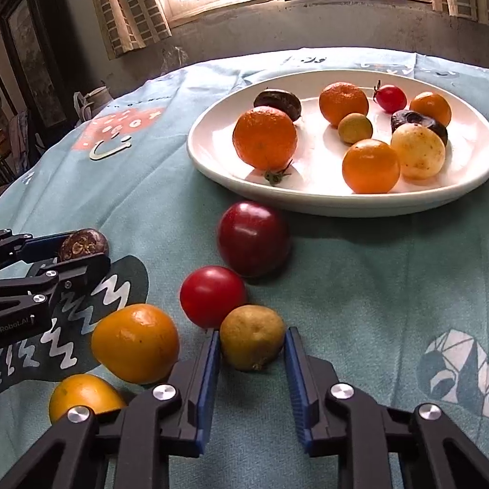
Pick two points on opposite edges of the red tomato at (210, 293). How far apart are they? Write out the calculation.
Real span: about 3.0 cm
Edges: (187, 315), (235, 272)
Apparent span = sqrt((235 - 187)^2 + (315 - 272)^2) = 64 px
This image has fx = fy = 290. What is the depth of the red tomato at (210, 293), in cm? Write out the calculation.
Depth = focal length * real span / apparent span = 290 * 3.0 / 64 = 13.6 cm
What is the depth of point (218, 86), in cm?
38.1
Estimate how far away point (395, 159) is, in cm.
14.9
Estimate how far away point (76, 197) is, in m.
0.269
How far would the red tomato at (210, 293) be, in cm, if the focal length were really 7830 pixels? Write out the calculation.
Depth = focal length * real span / apparent span = 7830 * 3.0 / 64 = 367.0 cm
